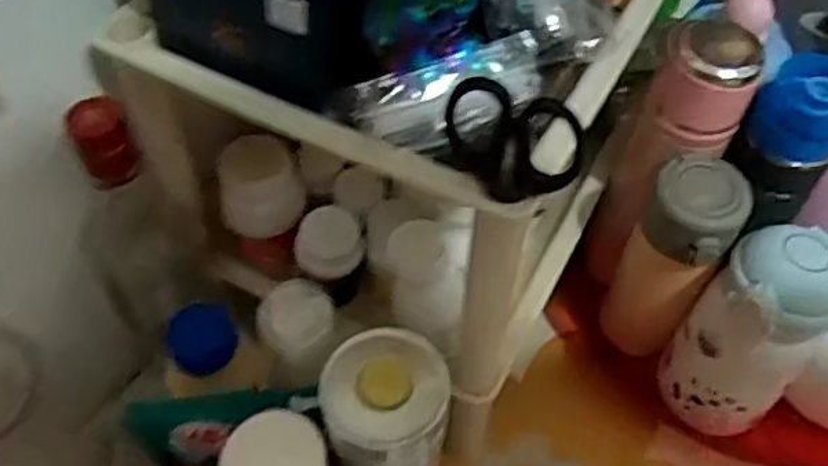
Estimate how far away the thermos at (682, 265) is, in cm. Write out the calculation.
Edge pixels: (721, 159), (624, 352)
Actual span across the line of sight ≈ 15.5 cm
Span in the image = √((721 − 624)² + (352 − 159)²) = 216 px
Focal length ≈ 780 px
Depth = focal length × actual span ÷ span in the image = 780 × 15.5 ÷ 216 = 56.0 cm
